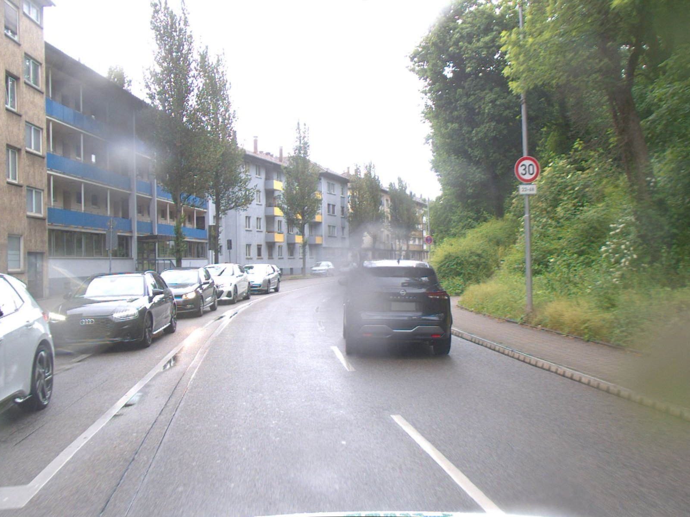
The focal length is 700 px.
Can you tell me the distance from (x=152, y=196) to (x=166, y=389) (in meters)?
42.8

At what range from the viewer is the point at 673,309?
37.4 ft

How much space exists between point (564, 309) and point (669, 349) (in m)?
3.78

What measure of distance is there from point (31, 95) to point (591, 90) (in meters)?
24.4

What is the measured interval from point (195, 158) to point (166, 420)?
3500 cm

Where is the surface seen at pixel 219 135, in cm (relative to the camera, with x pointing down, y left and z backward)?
(-698, 752, -4178)

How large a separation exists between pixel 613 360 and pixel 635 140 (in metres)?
6.76

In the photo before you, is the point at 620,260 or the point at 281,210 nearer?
the point at 620,260

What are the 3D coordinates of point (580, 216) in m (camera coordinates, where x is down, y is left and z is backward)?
(-1.28, -7.48, -21.95)

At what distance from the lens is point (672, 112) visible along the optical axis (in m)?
15.0

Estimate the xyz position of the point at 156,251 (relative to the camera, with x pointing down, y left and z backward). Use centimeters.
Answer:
(-47, 1339, -4982)

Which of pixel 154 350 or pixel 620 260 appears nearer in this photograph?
pixel 154 350

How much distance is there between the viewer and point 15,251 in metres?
28.6

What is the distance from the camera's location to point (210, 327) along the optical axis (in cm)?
1759

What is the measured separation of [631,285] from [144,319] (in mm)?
10149

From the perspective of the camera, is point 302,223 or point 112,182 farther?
point 302,223

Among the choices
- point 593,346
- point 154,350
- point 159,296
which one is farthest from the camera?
point 159,296

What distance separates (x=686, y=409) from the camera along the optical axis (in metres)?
7.18

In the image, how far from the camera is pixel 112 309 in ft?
41.8

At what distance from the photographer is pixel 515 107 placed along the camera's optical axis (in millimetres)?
39092

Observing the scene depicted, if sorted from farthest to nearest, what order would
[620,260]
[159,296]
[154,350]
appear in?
[620,260] > [159,296] > [154,350]

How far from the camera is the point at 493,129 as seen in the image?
39274mm

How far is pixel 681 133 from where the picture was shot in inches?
604
